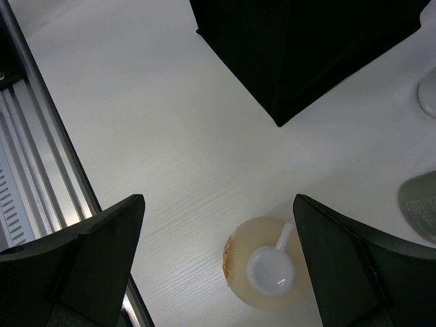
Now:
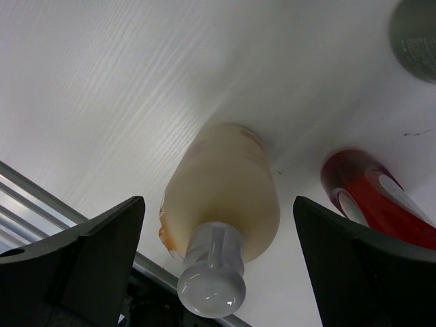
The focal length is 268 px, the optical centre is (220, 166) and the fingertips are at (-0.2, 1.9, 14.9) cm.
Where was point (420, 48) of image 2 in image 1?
[418, 206]
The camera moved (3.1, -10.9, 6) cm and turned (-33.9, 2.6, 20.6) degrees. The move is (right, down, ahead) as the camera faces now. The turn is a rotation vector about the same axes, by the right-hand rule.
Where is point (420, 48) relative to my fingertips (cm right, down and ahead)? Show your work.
Same point in image 1: (418, 206)
Lens distortion: small
With the camera's turn undone = (418, 206) rotated by (33.9, -2.6, -20.6) degrees = (404, -43)
Parallax in y = -43 − 48 = -91 px
Pixels from centre = -43 − 166 = -209 px
Depth = (focal length × move down − pixels from centre × move ahead) ÷ parallax = (268 × (-10.9) − (-209) × 6) ÷ (-91) = (-2921.2 − (-1254)) ÷ (-91) = -1667.2 ÷ (-91) = 18.3 cm
Right of the camera ≈ 13.8 cm
Down from the camera ≈ -8.3 cm
From the fingertips = (right, down, depth) − fingertips = (13.8, -8.3, 18.3) − (-0.2, 1.9, 14.9) = (14.0, -10.2, 3.4) cm
Between the fingers? no
